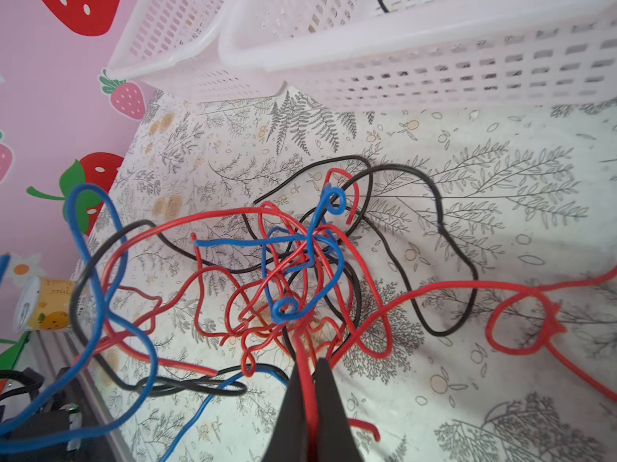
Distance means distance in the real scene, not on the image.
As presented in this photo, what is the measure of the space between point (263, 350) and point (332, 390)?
16.1 cm

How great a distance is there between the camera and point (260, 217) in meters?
0.267

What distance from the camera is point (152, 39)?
1.225 ft

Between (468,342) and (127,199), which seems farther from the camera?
(127,199)

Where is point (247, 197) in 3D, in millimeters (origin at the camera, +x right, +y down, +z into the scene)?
(-66, -34, 291)

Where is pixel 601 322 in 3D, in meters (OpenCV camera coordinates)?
(0.140, 0.041, 0.126)

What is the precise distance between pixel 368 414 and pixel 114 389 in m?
0.318

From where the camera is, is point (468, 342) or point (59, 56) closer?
point (468, 342)

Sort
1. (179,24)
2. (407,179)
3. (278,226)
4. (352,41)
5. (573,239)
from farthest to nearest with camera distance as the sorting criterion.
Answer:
(179,24) > (278,226) > (407,179) > (573,239) > (352,41)

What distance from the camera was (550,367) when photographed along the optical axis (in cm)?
13.1

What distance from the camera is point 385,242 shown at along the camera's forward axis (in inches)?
7.61

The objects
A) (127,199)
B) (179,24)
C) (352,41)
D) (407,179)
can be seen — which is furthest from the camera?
(127,199)

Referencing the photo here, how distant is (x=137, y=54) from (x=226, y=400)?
41.7 centimetres

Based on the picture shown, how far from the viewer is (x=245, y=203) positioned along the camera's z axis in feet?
0.948

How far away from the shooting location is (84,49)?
0.490 metres

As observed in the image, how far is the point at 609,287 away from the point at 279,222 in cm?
21.8

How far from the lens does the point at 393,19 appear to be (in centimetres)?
10.7

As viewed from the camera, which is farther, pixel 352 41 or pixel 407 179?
pixel 407 179

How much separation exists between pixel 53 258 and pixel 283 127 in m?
0.541

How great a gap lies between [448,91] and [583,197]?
0.298 feet

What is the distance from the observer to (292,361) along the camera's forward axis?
20.7cm

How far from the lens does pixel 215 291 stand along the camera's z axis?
0.277 m

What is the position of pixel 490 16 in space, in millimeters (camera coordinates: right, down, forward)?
(61, -67, 86)
